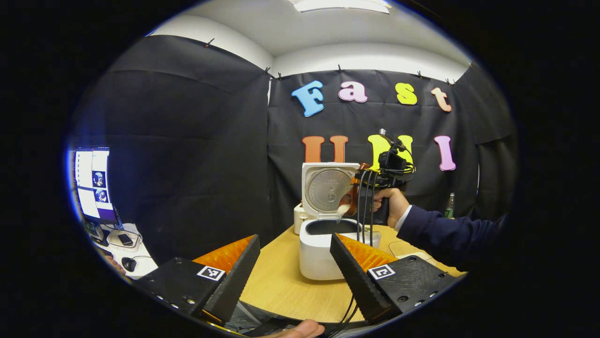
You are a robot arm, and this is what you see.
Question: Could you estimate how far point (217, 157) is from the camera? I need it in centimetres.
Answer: 75.3cm

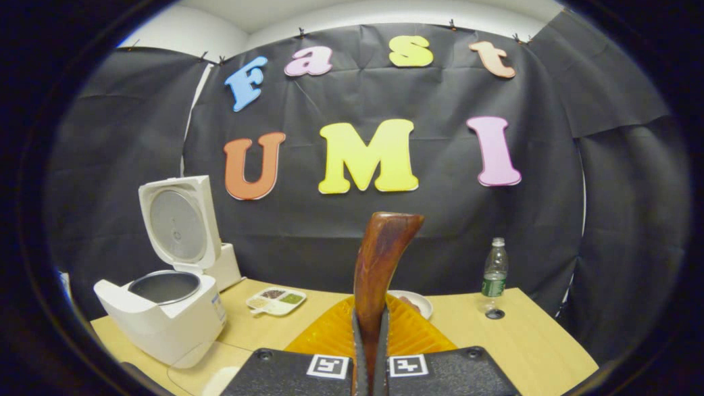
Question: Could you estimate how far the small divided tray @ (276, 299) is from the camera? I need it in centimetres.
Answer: 55.4cm

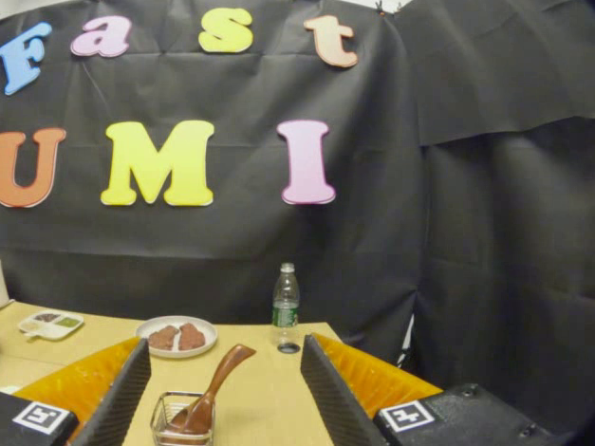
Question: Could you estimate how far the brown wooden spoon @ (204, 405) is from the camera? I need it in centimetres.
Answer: 29.5cm

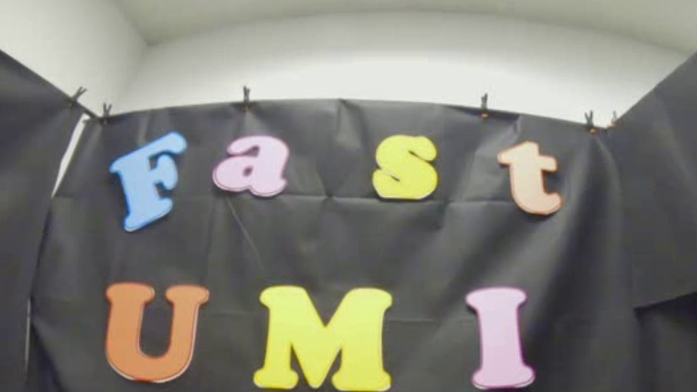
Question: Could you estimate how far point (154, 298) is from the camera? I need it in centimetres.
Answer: 107.5cm

